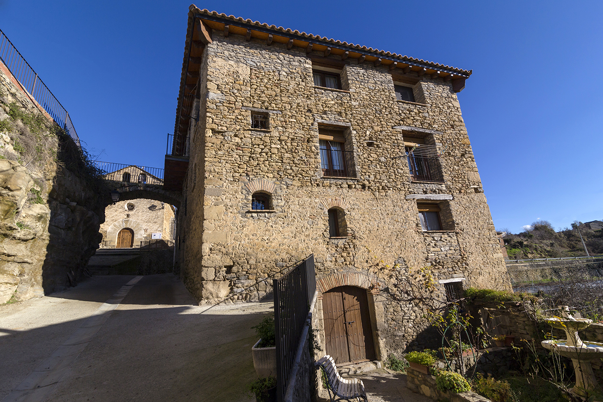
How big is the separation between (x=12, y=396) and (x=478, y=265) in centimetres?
1136

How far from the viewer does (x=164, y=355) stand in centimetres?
419

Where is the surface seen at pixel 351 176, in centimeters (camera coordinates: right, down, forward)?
(167, -82, 902)

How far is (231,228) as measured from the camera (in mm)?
7211

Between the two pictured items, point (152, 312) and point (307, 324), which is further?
point (152, 312)

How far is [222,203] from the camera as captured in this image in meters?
7.29

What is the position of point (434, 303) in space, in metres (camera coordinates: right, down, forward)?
(4.22, 3.26, 8.51)

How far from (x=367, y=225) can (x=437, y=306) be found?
3376 mm

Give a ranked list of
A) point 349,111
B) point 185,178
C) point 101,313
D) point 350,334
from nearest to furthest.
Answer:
point 101,313
point 350,334
point 349,111
point 185,178

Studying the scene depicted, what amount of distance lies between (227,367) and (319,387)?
6.60 feet

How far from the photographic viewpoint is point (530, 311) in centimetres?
733

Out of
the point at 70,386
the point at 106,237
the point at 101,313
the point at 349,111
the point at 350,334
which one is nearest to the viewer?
the point at 70,386

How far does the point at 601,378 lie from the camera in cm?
551

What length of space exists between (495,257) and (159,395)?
10723 millimetres

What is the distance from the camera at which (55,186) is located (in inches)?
330

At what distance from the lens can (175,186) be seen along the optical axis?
1417 cm

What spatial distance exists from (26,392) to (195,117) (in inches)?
348

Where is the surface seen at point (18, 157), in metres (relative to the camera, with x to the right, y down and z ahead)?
(-7.45, -1.13, 7.07)

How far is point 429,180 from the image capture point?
33.7 feet

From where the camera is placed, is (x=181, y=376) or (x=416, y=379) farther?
(x=416, y=379)

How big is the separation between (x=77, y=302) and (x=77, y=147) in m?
6.05

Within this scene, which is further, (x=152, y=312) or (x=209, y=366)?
(x=152, y=312)

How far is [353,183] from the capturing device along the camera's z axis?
881 centimetres
